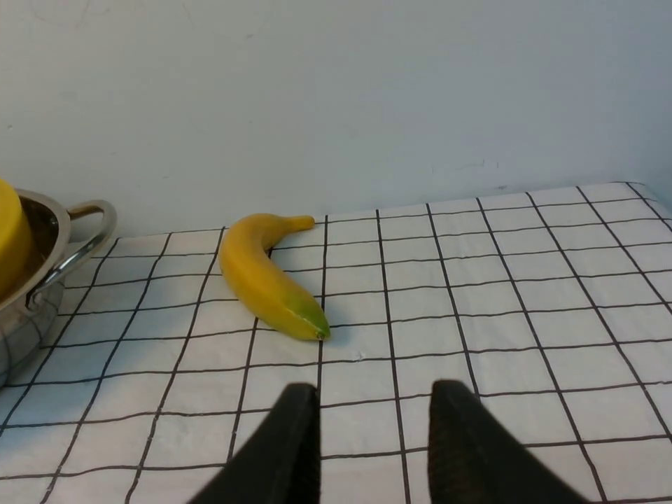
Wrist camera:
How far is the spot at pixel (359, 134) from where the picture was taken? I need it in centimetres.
I'd estimate 49.4 centimetres.
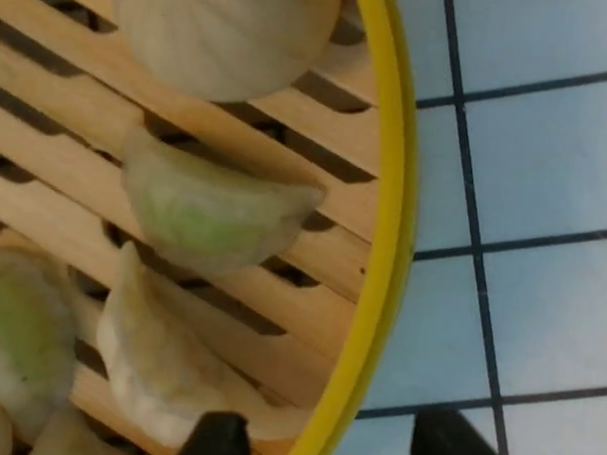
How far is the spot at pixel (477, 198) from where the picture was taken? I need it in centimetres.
I'd estimate 27.4 centimetres.
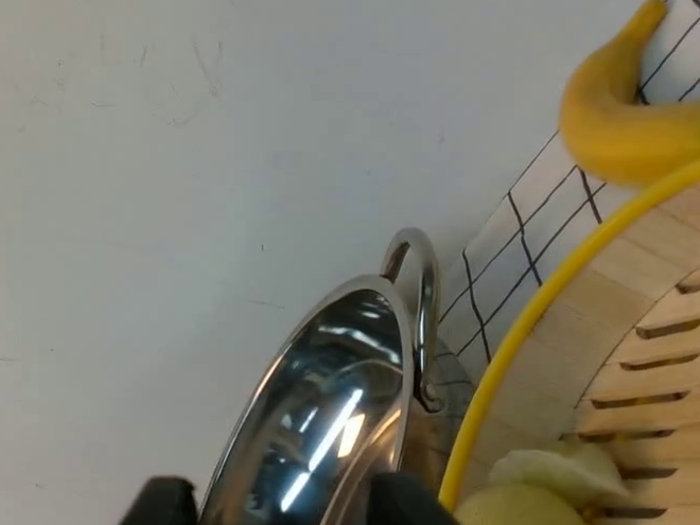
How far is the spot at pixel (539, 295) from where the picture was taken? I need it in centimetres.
I'd estimate 42.7 centimetres.
